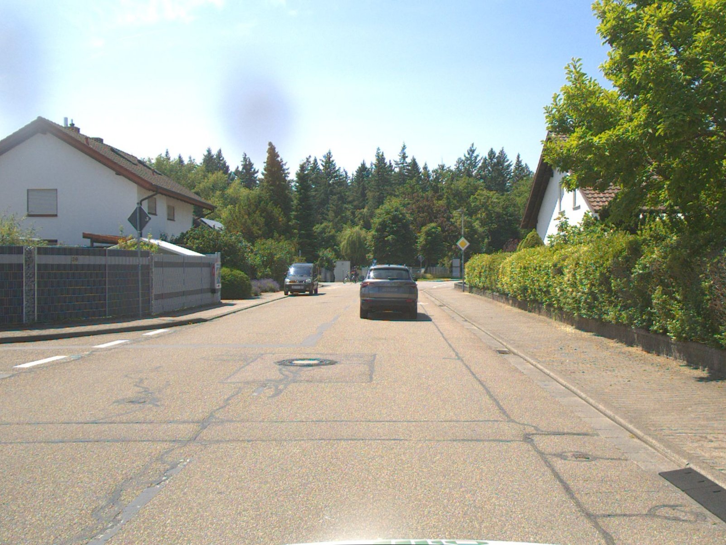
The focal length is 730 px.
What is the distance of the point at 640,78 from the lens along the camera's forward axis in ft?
32.3

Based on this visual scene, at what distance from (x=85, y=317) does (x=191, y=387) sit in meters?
11.9

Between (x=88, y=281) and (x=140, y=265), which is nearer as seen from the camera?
(x=88, y=281)

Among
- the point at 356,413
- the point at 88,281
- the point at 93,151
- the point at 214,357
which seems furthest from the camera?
the point at 93,151

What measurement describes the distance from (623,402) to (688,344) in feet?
12.2

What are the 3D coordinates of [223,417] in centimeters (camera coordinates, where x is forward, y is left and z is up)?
(738, 139, -137)

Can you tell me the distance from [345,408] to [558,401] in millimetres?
2589

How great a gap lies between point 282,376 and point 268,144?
59074mm

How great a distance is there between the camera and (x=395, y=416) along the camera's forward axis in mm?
7501

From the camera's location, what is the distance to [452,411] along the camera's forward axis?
312 inches

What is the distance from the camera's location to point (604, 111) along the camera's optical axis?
37.3 feet

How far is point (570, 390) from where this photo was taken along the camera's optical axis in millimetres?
9281

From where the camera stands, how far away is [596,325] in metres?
16.4

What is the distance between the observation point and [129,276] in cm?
2196

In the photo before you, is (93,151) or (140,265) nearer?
(140,265)

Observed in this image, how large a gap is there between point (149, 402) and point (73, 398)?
0.93m

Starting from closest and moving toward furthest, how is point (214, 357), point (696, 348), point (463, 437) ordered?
point (463, 437), point (696, 348), point (214, 357)

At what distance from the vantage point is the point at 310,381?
9.75 meters

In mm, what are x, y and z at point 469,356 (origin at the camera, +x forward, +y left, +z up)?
(12773, -1870, -1402)

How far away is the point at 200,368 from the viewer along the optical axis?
11.0 metres

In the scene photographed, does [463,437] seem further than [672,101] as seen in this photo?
No

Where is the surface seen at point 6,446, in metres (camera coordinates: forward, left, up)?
(6.22, 2.97, -1.38)

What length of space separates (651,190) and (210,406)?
9.66 meters
